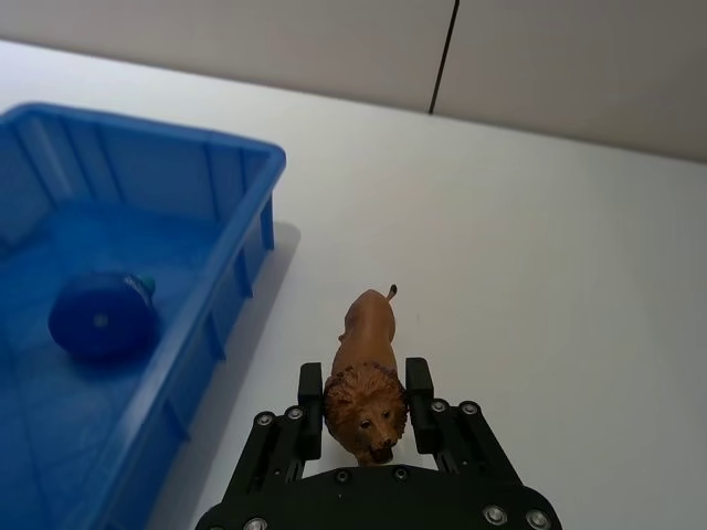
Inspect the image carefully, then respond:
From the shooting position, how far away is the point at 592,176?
430 millimetres

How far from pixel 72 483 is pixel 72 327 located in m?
0.07

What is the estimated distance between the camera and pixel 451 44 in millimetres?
435

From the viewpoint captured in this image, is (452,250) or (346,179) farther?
(346,179)

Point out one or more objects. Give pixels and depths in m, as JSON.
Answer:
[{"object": "white table", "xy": [552, 276], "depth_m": 0.329}, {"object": "blue box", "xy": [261, 166], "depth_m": 0.280}, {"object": "lion doll", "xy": [365, 329], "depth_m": 0.179}, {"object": "round blue doll", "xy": [102, 321], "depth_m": 0.226}]

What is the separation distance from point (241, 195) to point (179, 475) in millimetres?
176

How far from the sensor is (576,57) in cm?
42.2

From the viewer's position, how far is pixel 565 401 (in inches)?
10.03

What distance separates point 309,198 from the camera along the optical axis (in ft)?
1.19

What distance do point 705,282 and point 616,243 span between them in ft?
0.23

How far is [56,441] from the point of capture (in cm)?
20.9

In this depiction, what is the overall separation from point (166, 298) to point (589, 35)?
43.6 cm

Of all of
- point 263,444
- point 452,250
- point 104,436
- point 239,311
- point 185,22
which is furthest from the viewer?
point 185,22

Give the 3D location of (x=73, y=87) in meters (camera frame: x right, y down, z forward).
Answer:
(-0.290, -0.186, 0.449)

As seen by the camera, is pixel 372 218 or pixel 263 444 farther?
pixel 372 218

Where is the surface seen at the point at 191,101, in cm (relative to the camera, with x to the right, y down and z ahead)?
(-16.8, -17.3, 45.5)

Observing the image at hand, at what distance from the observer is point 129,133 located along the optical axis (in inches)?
10.99

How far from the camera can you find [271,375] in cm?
24.8
